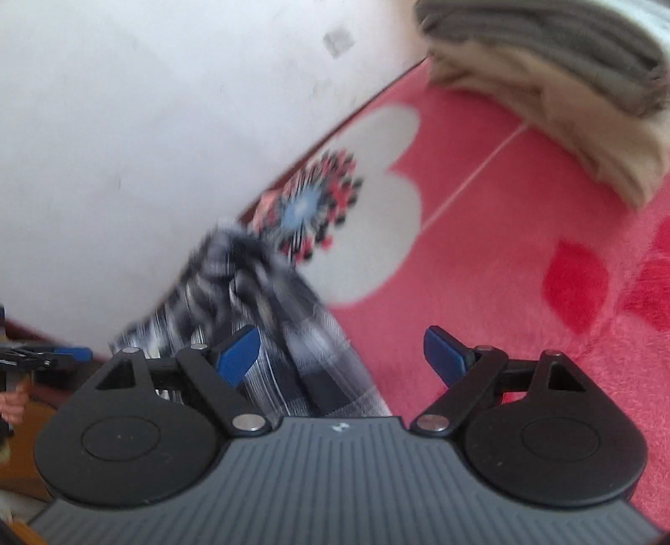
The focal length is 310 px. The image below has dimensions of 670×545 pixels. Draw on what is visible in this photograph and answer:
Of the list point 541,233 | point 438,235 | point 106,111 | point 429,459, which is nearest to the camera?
point 429,459

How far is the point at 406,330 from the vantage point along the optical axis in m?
0.21

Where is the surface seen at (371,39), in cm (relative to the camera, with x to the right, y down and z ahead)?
(9.8, -78.1, 82.1)

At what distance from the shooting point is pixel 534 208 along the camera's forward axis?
7.52 inches

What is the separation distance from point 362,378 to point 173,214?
3.165 ft

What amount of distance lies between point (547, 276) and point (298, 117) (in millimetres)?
948

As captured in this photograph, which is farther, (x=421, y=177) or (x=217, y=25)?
(x=217, y=25)

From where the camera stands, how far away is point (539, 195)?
7.52 inches

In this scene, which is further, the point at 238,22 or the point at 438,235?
the point at 238,22

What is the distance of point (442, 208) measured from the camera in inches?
9.24

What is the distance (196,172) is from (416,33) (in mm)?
905

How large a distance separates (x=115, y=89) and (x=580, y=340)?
3.439ft

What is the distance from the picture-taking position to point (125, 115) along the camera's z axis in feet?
2.12

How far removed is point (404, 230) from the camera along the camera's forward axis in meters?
0.24

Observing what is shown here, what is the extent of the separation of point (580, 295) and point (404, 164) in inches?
7.47

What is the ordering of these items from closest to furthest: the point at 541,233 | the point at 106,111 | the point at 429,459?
the point at 429,459, the point at 541,233, the point at 106,111

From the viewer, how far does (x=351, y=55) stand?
83.9 cm

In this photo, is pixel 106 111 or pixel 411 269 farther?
pixel 106 111

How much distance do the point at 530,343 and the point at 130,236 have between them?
1.12m

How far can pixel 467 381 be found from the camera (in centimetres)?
7.7

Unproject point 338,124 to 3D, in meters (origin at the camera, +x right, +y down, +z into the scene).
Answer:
(-0.011, -0.520, 0.998)

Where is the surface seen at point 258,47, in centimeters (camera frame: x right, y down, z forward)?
(-24.3, -66.0, 71.2)

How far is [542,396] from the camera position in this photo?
0.06 metres
